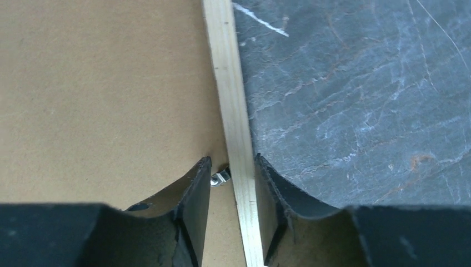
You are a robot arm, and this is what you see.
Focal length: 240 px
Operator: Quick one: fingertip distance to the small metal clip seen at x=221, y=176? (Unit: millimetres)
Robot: 17
